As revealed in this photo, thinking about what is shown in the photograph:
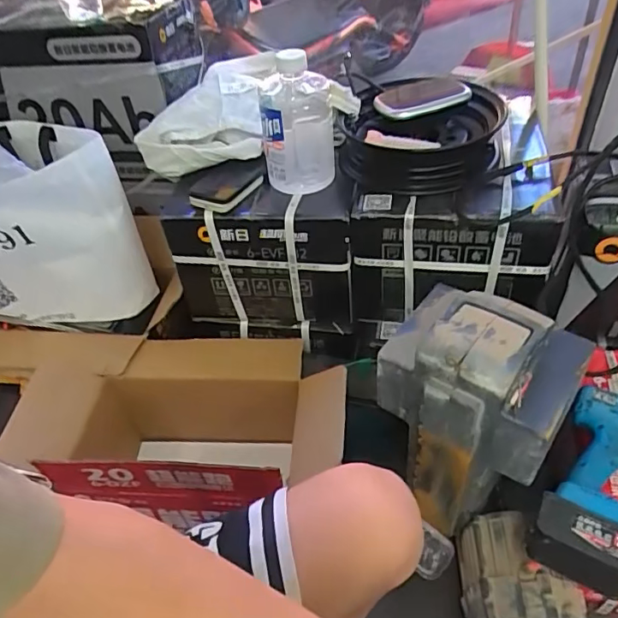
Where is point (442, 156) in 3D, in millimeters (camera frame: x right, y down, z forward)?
(183, -209, 722)

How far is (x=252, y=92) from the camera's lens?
2.556ft

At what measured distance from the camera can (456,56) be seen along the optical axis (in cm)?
228.9

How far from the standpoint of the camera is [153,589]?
227 millimetres

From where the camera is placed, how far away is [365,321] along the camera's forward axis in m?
0.866

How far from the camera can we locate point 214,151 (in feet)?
2.505

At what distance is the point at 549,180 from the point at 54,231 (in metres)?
0.745

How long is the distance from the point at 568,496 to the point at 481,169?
445 millimetres

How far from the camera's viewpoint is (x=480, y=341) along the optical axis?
1.897 feet

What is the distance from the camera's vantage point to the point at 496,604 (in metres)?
0.628

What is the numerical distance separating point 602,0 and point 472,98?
148.6cm

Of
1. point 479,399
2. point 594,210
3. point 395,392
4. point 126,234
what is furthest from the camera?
point 126,234

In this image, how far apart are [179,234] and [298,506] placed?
47.4cm

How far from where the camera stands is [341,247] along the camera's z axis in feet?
2.498

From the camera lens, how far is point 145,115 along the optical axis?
32.51 inches

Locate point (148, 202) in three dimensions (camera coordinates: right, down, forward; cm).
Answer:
(-29.2, -19.4, 96.0)

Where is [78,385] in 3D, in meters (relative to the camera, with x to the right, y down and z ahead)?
(-0.370, 0.123, 0.846)

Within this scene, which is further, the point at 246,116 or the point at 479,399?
the point at 246,116

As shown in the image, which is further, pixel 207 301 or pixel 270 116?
pixel 207 301

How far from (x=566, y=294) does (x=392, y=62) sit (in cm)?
155.1

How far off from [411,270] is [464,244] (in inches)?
3.38

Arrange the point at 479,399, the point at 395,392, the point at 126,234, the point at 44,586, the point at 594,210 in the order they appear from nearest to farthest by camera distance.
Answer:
the point at 44,586 < the point at 479,399 < the point at 395,392 < the point at 594,210 < the point at 126,234

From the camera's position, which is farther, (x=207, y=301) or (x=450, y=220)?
(x=207, y=301)
